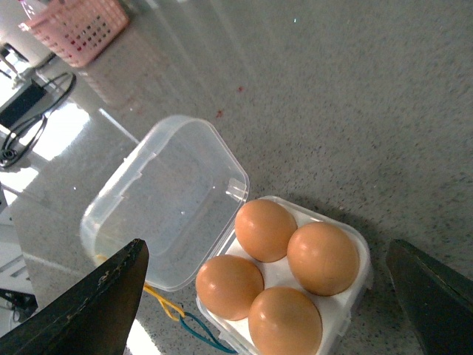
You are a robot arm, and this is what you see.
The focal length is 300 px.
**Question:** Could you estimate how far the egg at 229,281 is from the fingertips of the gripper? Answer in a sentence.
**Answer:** I estimate 10 centimetres.

